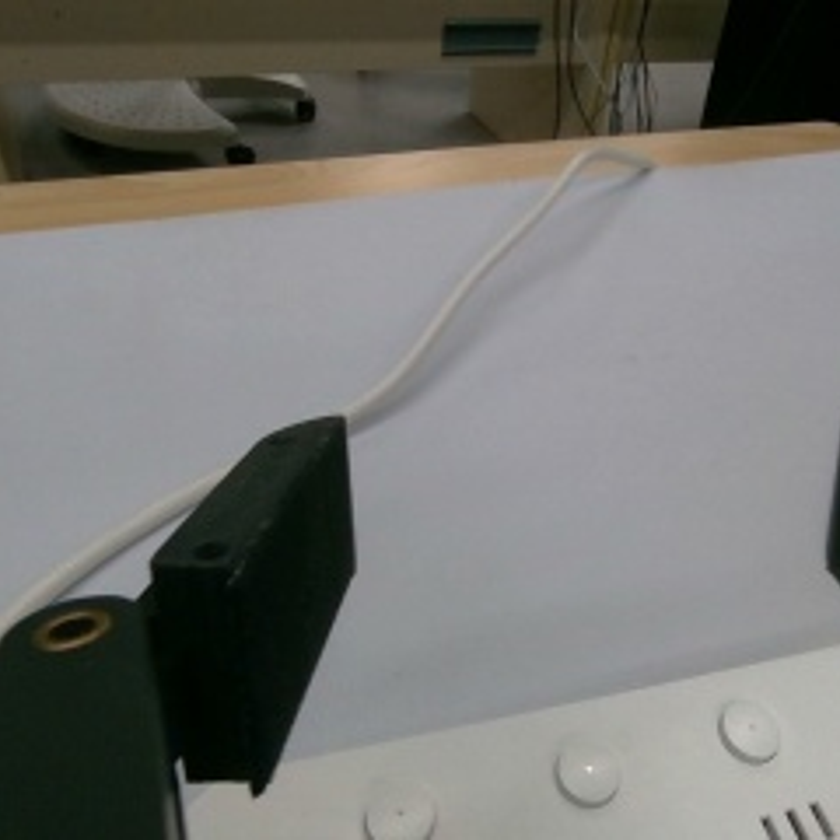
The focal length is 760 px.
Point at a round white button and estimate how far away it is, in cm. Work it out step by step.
Pixel: (586, 761)
Opposite edges: (558, 775), (617, 775)
Size in the image = 617 − 558 = 59 px
True size ≈ 1.3 cm
Distance = focal length × true size / size in the image = 760 × 1.3 / 59 = 16.7 cm
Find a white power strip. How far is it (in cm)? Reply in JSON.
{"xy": [792, 747], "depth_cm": 17.9}
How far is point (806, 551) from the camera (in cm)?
26.7
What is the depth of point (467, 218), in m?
0.411
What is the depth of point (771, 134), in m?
0.613
